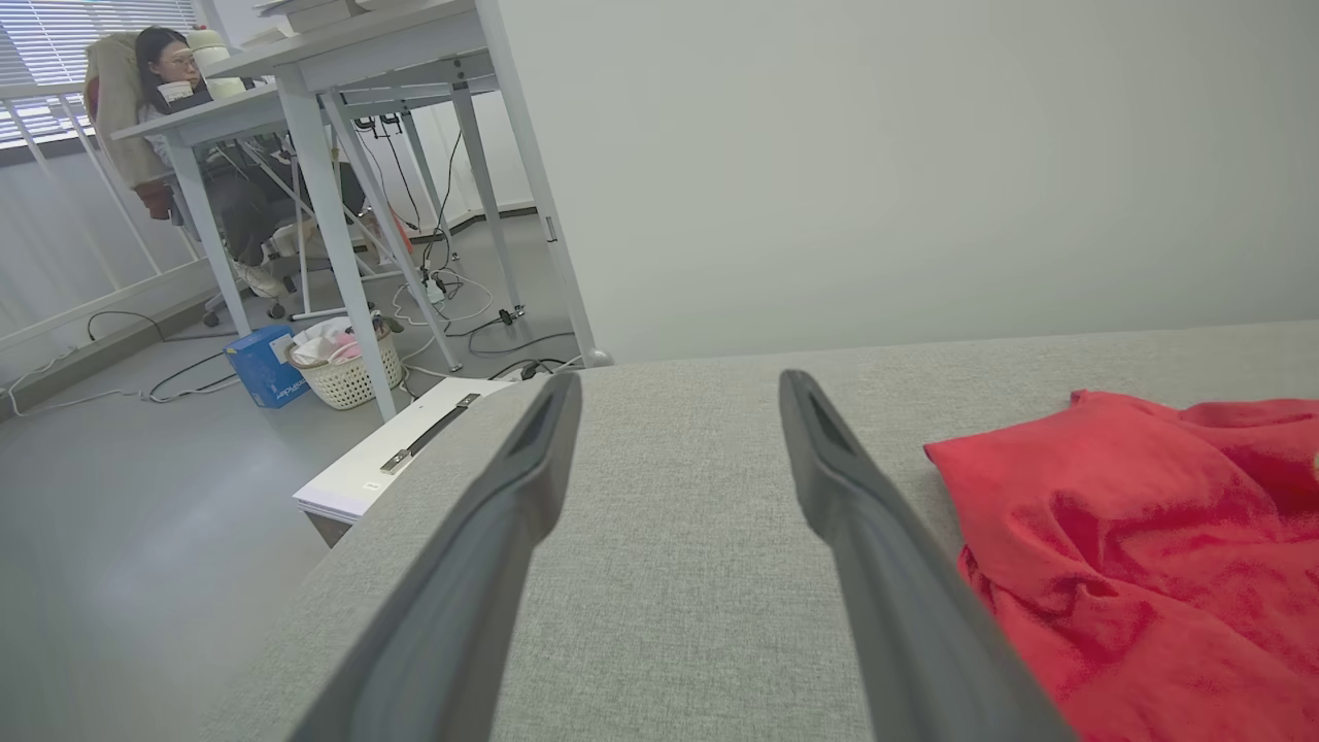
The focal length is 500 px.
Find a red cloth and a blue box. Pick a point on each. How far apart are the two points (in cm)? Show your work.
Red cloth: pixel (1138, 503), depth ≈ 19.2 cm
Blue box: pixel (259, 351), depth ≈ 135.4 cm
Gap across the image ≈ 129.2 cm
Depth gap = 135.4 − 19.2 = 116.2 cm
Total distance = √(gap across the image² + depth gap²) = √(129.2² + 116.2²) = 173.8 cm
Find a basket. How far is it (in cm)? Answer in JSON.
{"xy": [336, 379], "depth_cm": 126.8}
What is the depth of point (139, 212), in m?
2.183
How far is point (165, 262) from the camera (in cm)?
228.1
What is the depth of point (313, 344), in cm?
124.5
